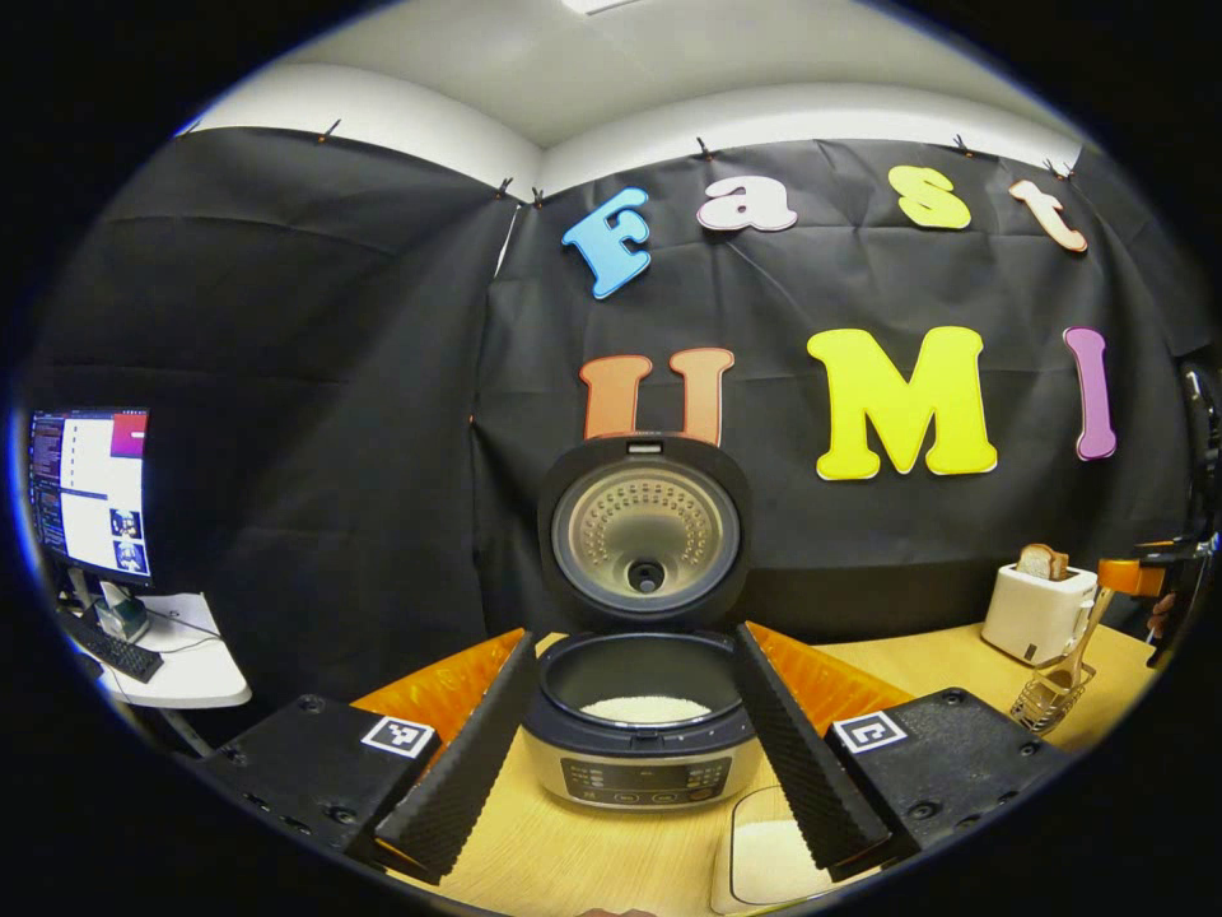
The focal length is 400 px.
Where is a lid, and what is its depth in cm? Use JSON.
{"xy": [647, 494], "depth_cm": 38.1}
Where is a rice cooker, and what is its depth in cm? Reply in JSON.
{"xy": [640, 740], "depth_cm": 21.9}
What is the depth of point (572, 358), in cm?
81.6
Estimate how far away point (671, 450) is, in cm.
35.8
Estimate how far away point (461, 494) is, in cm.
80.3
